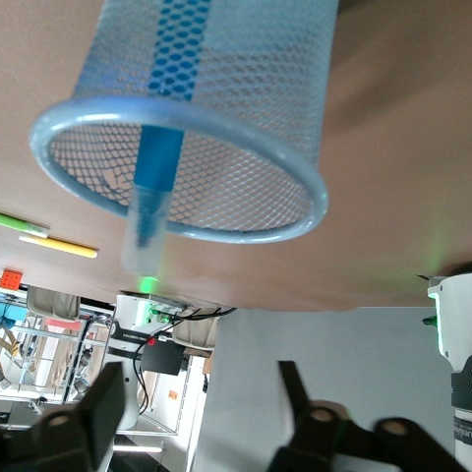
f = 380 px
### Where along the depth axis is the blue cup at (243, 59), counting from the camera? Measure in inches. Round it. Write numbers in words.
four inches

